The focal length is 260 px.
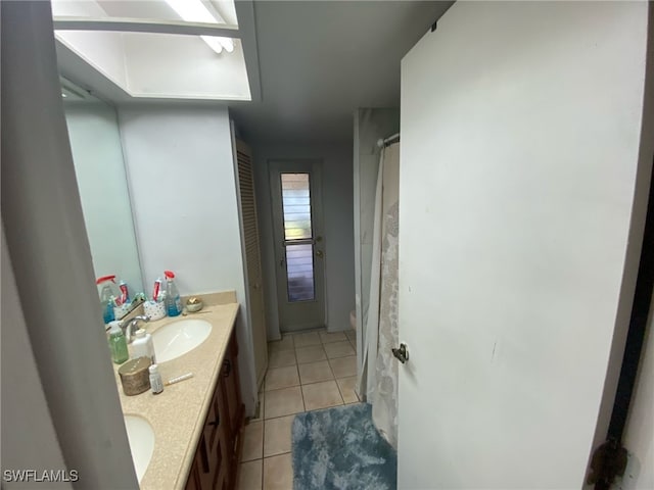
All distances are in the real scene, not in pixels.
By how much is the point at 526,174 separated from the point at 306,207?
243cm

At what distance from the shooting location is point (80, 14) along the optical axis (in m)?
1.02

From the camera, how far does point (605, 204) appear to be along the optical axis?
0.40 meters

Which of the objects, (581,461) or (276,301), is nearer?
(581,461)

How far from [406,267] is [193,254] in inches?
51.7

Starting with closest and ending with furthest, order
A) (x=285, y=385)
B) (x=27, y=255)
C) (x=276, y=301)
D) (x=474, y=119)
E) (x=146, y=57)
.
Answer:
(x=27, y=255)
(x=474, y=119)
(x=146, y=57)
(x=285, y=385)
(x=276, y=301)

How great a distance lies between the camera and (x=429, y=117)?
799mm

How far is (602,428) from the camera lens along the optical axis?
1.45 ft

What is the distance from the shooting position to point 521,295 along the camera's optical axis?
0.55 m

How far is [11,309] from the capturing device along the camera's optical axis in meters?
0.24

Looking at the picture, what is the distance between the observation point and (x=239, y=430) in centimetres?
166

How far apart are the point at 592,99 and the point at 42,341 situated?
78cm

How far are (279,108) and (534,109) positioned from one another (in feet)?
4.75

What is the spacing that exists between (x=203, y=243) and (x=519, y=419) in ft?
5.41

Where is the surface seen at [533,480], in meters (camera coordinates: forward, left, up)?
(0.56, -0.44, -0.50)

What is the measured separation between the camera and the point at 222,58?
1449mm

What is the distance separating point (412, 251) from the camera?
37.1 inches

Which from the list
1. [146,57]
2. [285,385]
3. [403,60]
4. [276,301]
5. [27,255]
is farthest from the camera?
[276,301]

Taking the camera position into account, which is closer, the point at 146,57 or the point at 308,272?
the point at 146,57

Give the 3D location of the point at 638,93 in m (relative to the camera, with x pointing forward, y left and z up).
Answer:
(0.36, -0.42, 0.21)

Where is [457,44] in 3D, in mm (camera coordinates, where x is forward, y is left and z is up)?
(670, -331, 510)

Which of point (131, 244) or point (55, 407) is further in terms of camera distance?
point (131, 244)

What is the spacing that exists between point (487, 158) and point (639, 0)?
0.95ft
